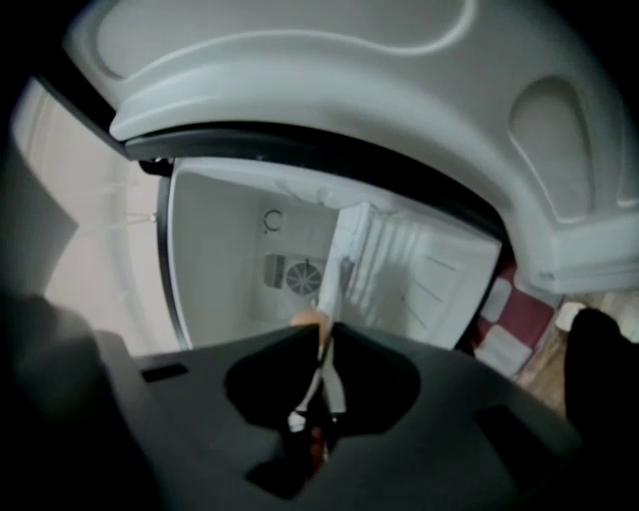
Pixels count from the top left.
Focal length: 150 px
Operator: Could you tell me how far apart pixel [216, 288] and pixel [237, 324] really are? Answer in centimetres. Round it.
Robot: I get 13 cm.
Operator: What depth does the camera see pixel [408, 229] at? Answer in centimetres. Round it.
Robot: 32 cm.
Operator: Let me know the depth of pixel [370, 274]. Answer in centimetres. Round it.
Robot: It's about 36 cm away.
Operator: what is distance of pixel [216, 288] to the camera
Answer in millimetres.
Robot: Looks like 205 mm.
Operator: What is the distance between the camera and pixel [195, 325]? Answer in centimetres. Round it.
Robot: About 16 cm from the camera.
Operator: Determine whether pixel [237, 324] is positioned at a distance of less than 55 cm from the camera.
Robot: yes
